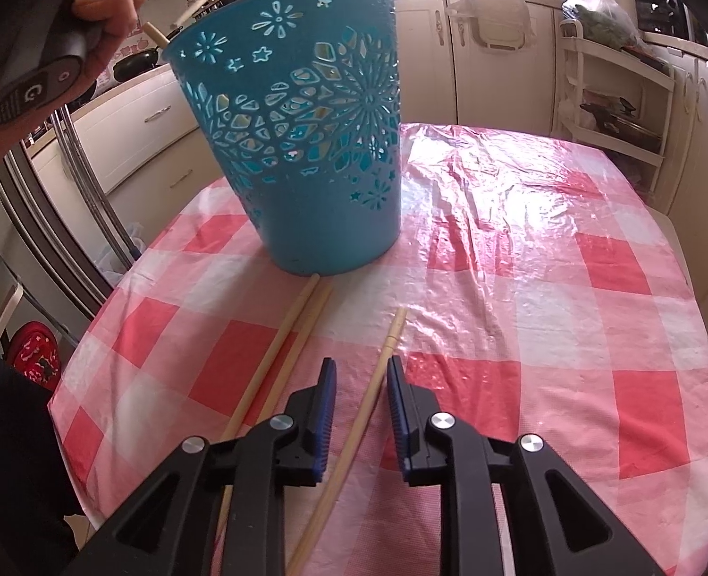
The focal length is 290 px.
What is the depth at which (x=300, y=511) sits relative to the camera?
0.091 metres

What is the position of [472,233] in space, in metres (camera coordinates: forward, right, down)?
(0.184, 0.080, -0.038)

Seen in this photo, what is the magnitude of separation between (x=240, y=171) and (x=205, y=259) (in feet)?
0.398

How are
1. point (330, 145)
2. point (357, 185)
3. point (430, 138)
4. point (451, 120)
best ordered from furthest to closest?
point (451, 120)
point (430, 138)
point (357, 185)
point (330, 145)

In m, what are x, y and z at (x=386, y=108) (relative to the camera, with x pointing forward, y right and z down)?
(0.122, 0.015, -0.088)

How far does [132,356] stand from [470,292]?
0.232 m

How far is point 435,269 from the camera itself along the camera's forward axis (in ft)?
0.553

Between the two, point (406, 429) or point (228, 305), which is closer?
point (406, 429)

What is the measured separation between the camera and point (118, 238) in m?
0.497

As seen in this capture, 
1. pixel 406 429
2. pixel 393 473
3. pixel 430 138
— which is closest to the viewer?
pixel 406 429

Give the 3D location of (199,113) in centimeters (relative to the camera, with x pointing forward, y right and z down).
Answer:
(10.8, -7.6, -8.5)

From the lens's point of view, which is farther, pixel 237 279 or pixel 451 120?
pixel 451 120

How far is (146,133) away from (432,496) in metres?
1.332

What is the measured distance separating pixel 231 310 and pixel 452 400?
0.467ft

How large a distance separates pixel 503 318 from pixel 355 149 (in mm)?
112

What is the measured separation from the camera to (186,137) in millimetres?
1036

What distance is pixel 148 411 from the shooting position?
0.131 metres

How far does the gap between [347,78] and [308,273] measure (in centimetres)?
11.7

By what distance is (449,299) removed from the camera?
152 millimetres

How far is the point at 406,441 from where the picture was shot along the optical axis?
0.237 ft

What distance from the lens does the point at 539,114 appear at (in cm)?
74.3

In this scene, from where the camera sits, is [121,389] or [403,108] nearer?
[121,389]

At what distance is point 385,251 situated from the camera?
0.610 feet
